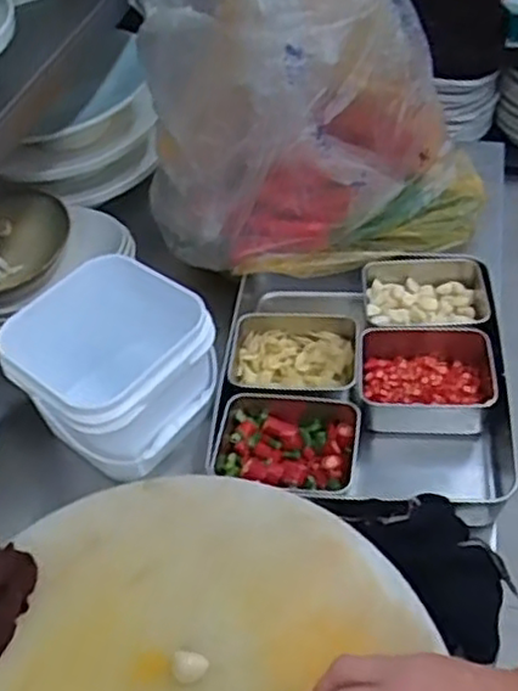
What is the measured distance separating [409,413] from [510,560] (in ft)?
3.12

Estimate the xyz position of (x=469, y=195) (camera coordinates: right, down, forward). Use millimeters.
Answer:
(287, -205, 1012)

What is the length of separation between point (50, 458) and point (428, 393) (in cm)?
47.6

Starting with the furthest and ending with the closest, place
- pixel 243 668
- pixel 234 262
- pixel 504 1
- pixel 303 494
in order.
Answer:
pixel 504 1, pixel 234 262, pixel 303 494, pixel 243 668

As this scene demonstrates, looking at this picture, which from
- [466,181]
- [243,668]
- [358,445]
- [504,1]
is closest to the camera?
[243,668]

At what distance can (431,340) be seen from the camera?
82.2cm

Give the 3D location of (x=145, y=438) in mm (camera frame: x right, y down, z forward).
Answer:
(-115, 94, 764)

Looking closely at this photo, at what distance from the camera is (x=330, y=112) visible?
0.76 metres

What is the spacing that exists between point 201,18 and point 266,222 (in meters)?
0.24

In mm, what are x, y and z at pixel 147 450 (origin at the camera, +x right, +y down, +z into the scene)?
(-112, 105, 757)

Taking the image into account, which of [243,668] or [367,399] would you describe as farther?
[367,399]

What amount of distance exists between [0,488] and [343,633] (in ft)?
1.73

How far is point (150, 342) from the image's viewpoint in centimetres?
89.1

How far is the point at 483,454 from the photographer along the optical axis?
767mm

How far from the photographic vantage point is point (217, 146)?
79.4 centimetres

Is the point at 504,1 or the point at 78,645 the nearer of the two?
the point at 78,645

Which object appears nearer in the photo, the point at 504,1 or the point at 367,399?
the point at 367,399

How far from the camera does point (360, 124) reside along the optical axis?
0.84m

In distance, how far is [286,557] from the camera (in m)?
0.61

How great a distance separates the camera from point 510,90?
7.380 ft

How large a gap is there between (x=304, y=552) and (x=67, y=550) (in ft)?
0.65

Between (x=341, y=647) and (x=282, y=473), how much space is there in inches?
8.05

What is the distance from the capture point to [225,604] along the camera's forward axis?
59.2cm
